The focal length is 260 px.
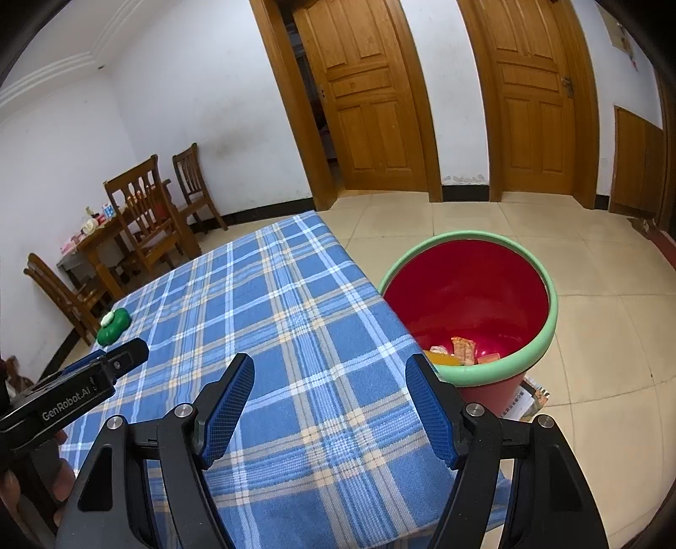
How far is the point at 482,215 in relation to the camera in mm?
1415

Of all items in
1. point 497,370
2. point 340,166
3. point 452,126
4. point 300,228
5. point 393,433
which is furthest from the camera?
point 340,166

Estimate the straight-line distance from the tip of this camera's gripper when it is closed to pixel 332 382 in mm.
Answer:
92

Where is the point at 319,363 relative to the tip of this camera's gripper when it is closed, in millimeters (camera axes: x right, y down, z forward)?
(-13, 31, 101)

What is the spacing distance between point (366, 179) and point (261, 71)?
1268 mm

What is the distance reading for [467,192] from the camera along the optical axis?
1.555 m

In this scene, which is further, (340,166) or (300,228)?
(340,166)

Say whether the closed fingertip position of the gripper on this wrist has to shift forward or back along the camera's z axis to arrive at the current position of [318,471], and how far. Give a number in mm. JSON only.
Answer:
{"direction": "forward", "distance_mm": 22}

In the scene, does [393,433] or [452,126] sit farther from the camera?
[452,126]

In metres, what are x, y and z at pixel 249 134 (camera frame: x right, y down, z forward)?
(-0.662, -1.225, 1.737)

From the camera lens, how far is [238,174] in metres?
2.012

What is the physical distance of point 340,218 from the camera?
184.1cm

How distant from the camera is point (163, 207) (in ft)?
4.456

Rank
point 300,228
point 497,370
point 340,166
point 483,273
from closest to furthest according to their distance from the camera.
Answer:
point 497,370
point 483,273
point 300,228
point 340,166

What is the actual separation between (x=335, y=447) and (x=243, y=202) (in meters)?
2.383

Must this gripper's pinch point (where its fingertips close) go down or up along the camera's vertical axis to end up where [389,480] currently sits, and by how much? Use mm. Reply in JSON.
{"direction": "down", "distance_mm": 89}

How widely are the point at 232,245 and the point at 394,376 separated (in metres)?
0.443

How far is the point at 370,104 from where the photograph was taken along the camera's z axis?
1605mm

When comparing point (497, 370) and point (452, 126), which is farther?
point (452, 126)

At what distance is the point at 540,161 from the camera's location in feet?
4.400

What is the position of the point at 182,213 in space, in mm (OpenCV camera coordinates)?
(-1247, -627, 1854)

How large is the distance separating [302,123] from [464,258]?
68.39 inches

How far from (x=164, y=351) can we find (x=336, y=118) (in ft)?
7.108

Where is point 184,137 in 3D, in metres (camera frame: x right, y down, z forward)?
(-1.372, -1.411, 1.837)

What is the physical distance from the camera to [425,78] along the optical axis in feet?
3.724

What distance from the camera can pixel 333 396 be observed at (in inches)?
7.86

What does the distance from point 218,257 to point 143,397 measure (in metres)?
0.317
